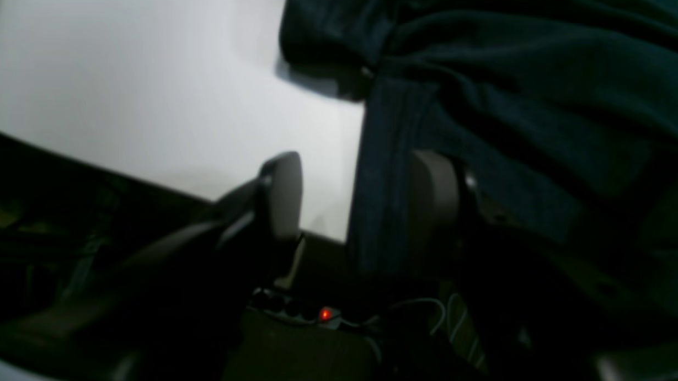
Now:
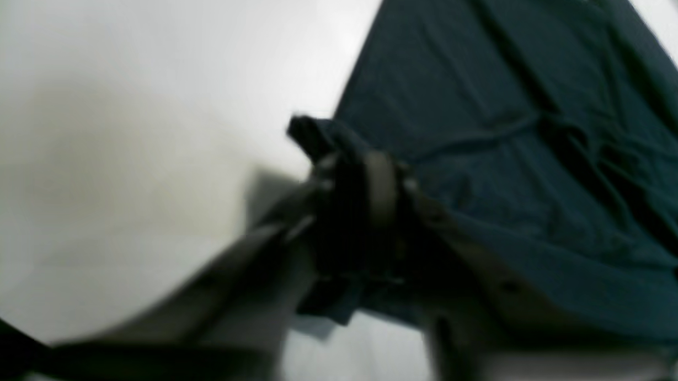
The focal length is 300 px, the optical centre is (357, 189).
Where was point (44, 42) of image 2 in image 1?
out of view
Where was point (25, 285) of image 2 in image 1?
[85, 109]
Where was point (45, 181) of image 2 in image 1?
[98, 21]
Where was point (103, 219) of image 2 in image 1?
[150, 46]
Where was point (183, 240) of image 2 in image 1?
[228, 59]
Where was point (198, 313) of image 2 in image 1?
on the gripper
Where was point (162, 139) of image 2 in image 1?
out of view
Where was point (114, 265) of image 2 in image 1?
[163, 86]
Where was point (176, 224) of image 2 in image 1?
[219, 45]
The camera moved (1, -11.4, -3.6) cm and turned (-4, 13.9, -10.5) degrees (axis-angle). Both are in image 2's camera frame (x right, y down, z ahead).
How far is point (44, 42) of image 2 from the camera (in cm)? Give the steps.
Same point in image 1: out of view, so can't triangulate
Depth by eye ≈ 15.0 cm
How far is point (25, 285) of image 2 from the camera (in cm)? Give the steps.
Same point in image 1: (85, 109)
Lens distortion: too large to triangulate
Depth by eye ≈ 13.4 cm
